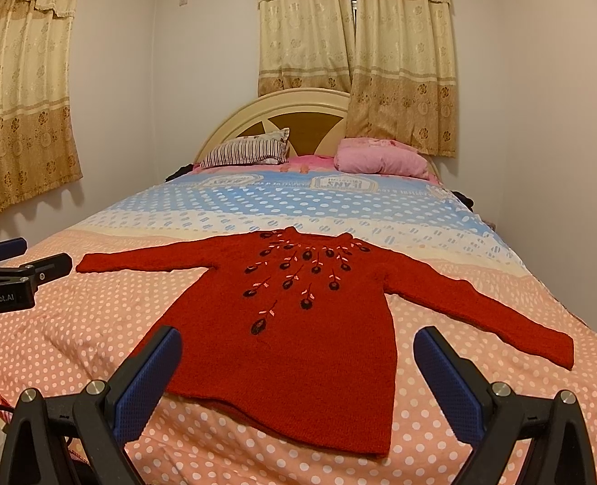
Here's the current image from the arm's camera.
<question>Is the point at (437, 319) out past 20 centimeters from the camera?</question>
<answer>Yes</answer>
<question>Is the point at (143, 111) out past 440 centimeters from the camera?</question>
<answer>No</answer>
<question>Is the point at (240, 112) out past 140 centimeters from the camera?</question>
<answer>Yes</answer>
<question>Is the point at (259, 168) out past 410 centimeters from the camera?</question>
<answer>No</answer>
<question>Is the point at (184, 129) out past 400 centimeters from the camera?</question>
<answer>No</answer>
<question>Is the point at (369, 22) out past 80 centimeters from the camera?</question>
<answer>Yes</answer>
